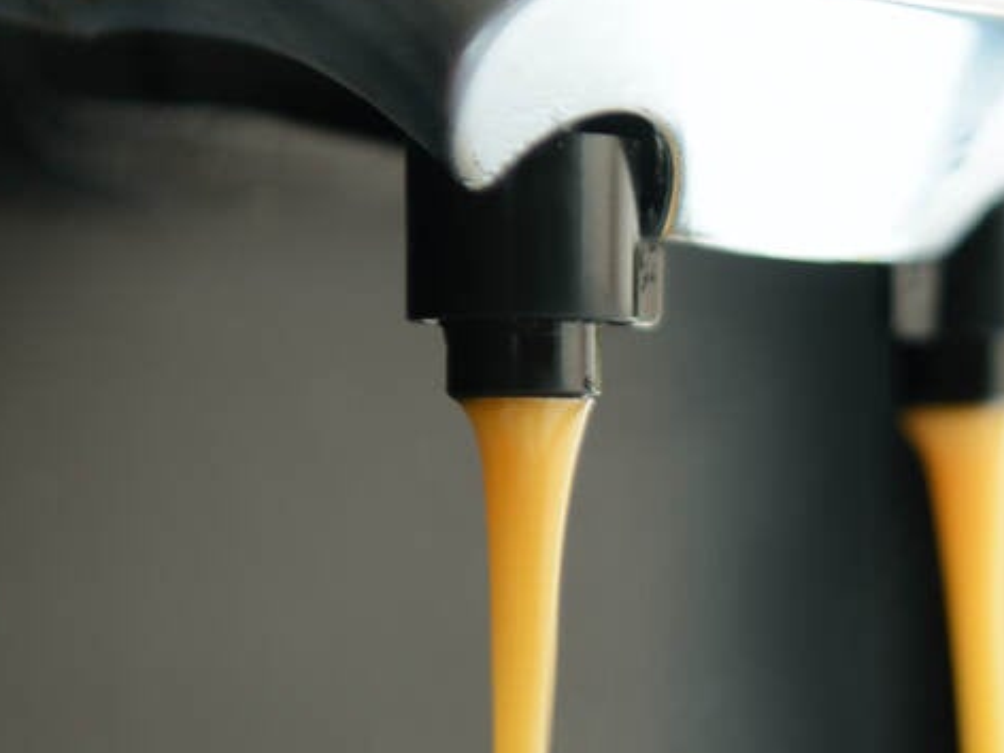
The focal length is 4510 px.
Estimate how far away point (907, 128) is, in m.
0.224
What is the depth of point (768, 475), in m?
0.303
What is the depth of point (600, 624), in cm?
29.5
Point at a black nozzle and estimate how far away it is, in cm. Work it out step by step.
Pixel: (539, 260)
Endpoints: (445, 347), (658, 147)
Span in pixels = sqrt((658 - 445)**2 + (347 - 147)**2) = 292 px
Real span ~ 1.4 cm
Depth = focal length * real span / span in pixels = 4510 * 1.4 / 292 = 21.6 cm
